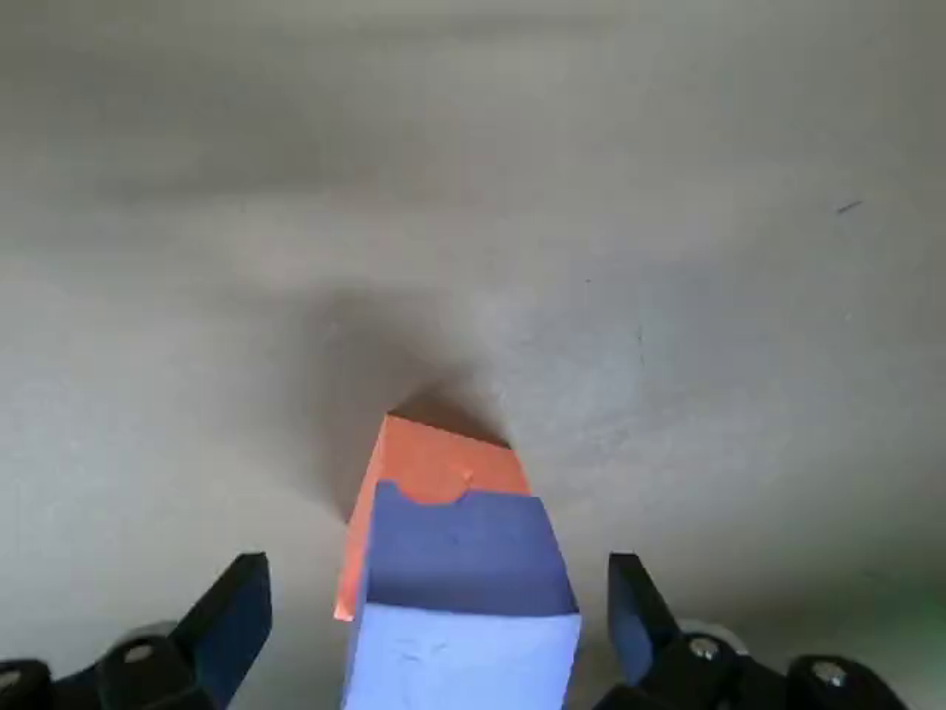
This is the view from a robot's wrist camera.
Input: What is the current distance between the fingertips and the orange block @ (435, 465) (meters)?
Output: approximately 0.058 meters
